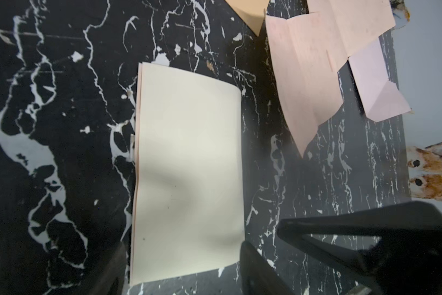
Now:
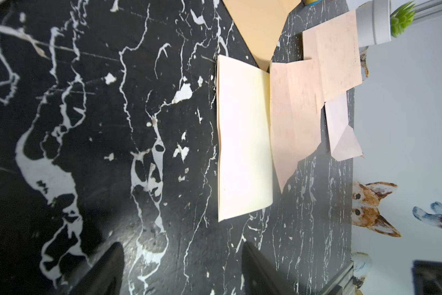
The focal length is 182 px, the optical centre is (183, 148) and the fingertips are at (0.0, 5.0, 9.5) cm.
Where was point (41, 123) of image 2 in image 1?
[14, 102]
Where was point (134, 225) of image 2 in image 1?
[120, 194]
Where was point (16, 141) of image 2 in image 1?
out of view
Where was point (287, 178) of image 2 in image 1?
[306, 144]
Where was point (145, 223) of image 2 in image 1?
[131, 193]
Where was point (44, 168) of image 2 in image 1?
[22, 143]
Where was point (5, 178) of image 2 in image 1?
out of view
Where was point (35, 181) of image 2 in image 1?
[14, 154]
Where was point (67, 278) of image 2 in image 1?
[56, 242]
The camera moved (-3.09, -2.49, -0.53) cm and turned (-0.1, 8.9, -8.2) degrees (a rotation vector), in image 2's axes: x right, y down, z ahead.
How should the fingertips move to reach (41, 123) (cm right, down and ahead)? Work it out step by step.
Match in image 1: (14, 102)
Lens distortion: small
Corrected for the turn = (14, 102) rotated by (0.1, -8.9, 8.2) degrees = (-37, 63)
Parallax in x = -37 - 41 = -78 px
Pixels from centre = -37 - 183 = -220 px
Depth = (focal length · move right - pixels from centre · move ahead) / parallax = (182 · (-3.09) - (-220) · (-0.53)) / (-78) = (-562.38 - 116.6) / (-78) = -678.98 / (-78) = 8.7 cm
Right of the camera = (x - centre x) · depth / focal length = (41 - 183) · 8.7 / 182 = -6.8 cm
Down from the camera = (y - centre y) · depth / focal length = (123 - 148) · 8.7 / 182 = -1.2 cm
Offset = (right, down, depth) - fingertips = (-6.8, -1.2, 8.7) - (0.0, 5.0, 9.5) = (-6.8, -6.2, -0.8) cm
Between the fingers? no
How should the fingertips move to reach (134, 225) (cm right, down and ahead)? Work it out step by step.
Match in image 1: (120, 194)
Lens distortion: small
Corrected for the turn = (120, 194) rotated by (0.1, -8.9, 8.2) degrees = (80, 185)
Parallax in x = 80 - 134 = -54 px
Pixels from centre = 80 - 183 = -103 px
Depth = (focal length · move right - pixels from centre · move ahead) / parallax = (182 · (-3.09) - (-103) · (-0.53)) / (-54) = (-562.38 - 54.59) / (-54) = -616.97 / (-54) = 11.4 cm
Right of the camera ≈ -3.1 cm
Down from the camera ≈ 4.5 cm
Offset = (right, down, depth) - fingertips = (-3.1, 4.5, 11.4) - (0.0, 5.0, 9.5) = (-3.1, -0.5, 1.9) cm
Between the fingers? no
